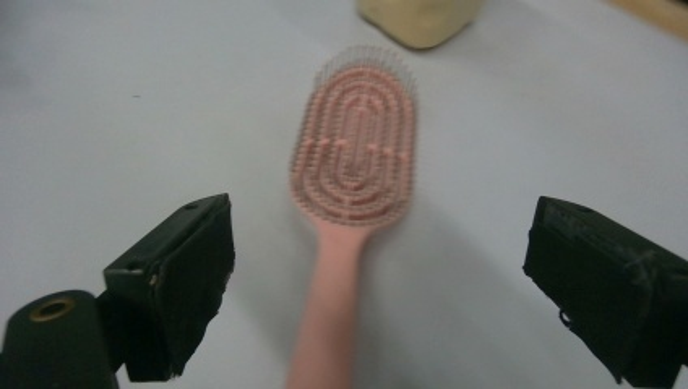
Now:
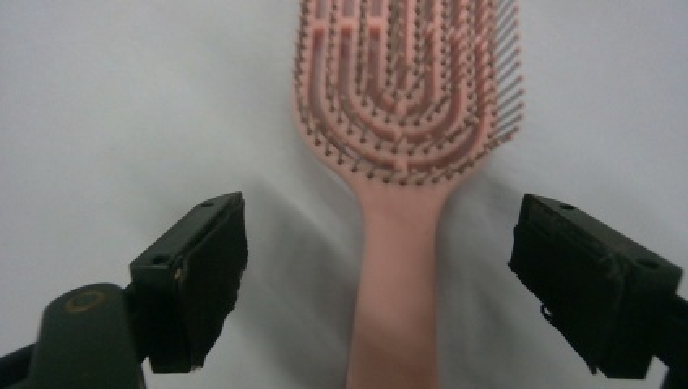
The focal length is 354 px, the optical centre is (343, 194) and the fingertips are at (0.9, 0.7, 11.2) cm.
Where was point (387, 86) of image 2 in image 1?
[343, 175]
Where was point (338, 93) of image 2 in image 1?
[315, 177]
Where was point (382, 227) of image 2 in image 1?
[326, 248]
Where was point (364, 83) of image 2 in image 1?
[330, 173]
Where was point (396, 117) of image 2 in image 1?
[346, 191]
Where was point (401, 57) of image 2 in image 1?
[353, 161]
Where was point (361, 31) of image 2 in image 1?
[333, 146]
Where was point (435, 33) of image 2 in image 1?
[375, 149]
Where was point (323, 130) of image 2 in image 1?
[303, 195]
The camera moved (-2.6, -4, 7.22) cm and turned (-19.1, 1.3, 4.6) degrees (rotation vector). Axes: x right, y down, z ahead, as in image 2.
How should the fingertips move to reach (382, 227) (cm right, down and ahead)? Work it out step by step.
Match in image 1: (326, 248)
Lens distortion: small
Without the rotation = (326, 248) rotated by (19.1, -1.3, -4.6) degrees = (317, 131)
Disparity in y = 131 − 227 = -96 px
Pixels from centre = 131 − 194 = -63 px
Depth = (focal length × move down − pixels from centre × move ahead) / disparity = (354 × (-4) − (-63) × 7.22) / (-96) = (-1416 − (-454.86)) / (-96) = -961.14 / (-96) = 10.0 cm
Right of the camera = (x − centre x) × depth / focal length = (382 − 343) × 10.0 / 354 = 1.1 cm
Down from the camera = (y − centre y) × depth / focal length = (227 − 194) × 10.0 / 354 = 0.9 cm
Offset = (right, down, depth) − fingertips = (1.1, 0.9, 10.0) − (0.9, 0.7, 11.2) = (0.2, 0.2, -1.2) cm
Would closing now pinch that exact spot? yes
